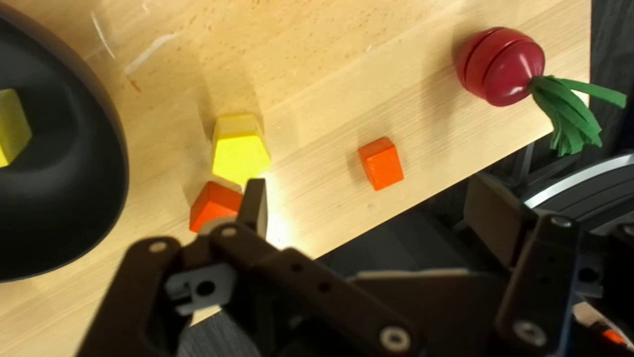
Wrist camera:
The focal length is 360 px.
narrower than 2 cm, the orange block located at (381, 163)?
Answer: no
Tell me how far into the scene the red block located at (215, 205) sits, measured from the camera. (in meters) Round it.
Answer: 0.29 m
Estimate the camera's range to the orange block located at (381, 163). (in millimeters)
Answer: 311 mm
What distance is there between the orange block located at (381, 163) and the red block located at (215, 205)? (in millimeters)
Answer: 142 mm
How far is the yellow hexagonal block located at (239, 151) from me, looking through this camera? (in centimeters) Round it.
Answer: 26 cm
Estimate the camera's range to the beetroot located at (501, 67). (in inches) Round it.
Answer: 10 in
